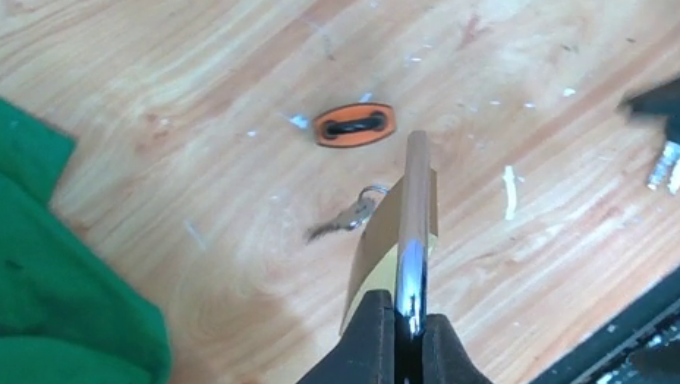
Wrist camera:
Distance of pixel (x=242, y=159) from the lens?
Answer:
39.2 centimeters
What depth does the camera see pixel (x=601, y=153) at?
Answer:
38.6 centimeters
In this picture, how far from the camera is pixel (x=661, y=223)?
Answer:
39.0 centimeters
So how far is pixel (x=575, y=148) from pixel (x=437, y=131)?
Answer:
8.8 centimeters
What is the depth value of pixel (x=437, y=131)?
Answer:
38.7 centimeters
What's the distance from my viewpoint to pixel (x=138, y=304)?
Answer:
39.4 centimeters
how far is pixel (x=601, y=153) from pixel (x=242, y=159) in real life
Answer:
22.3 centimeters
